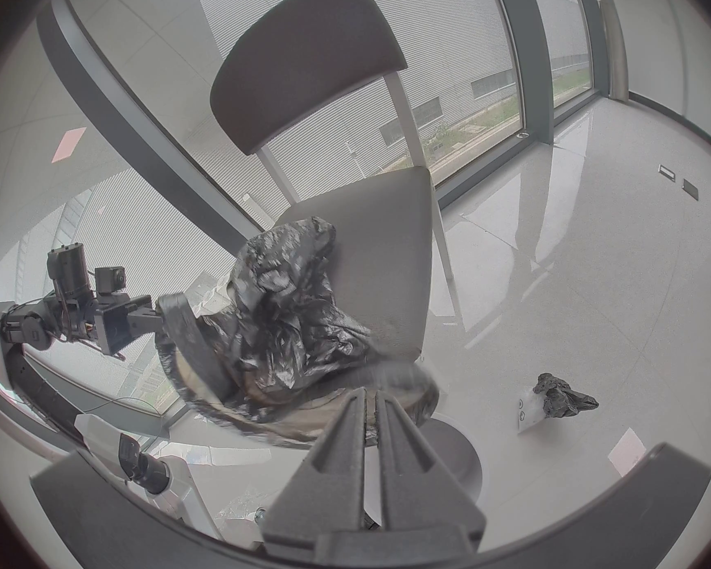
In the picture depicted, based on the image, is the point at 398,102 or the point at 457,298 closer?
the point at 398,102

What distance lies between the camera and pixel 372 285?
0.804 ft

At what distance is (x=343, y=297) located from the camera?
255 millimetres

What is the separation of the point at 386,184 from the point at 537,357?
1.878 feet

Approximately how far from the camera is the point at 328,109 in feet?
1.82

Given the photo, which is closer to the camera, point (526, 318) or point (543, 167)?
point (526, 318)

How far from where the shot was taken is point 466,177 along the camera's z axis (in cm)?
81.9

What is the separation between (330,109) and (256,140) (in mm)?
324

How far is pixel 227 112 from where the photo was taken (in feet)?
1.08

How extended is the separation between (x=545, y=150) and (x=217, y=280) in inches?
65.95

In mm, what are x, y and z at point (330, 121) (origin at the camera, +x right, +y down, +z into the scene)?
(-85, -519, 574)

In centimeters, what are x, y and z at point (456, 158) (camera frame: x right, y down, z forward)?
(45.6, -58.0, 82.1)

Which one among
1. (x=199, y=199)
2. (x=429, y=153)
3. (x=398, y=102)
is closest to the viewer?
(x=398, y=102)

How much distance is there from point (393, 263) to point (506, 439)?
0.53 metres

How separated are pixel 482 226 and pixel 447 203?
0.660 feet

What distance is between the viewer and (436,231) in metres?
0.51

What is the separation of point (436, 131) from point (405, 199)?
2.230 feet

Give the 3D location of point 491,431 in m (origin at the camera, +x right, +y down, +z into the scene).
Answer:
(0.335, 0.368, 0.400)

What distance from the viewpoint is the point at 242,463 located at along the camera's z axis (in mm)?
661

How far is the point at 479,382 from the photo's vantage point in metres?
0.48

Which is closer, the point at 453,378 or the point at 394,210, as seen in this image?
the point at 394,210

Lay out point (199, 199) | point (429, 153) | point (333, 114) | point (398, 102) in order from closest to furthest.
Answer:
point (398, 102) < point (199, 199) < point (333, 114) < point (429, 153)

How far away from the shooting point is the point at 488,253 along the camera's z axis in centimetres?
65.9
